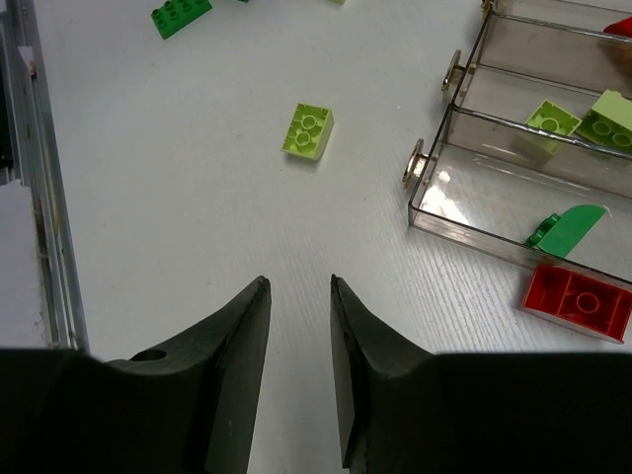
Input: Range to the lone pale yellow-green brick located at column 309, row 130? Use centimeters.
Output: 34.1
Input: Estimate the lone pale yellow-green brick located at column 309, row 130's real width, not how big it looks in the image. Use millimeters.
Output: 35
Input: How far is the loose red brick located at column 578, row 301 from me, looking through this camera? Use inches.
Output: 9.9
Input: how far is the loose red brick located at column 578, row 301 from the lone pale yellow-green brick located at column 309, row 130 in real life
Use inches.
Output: 9.5
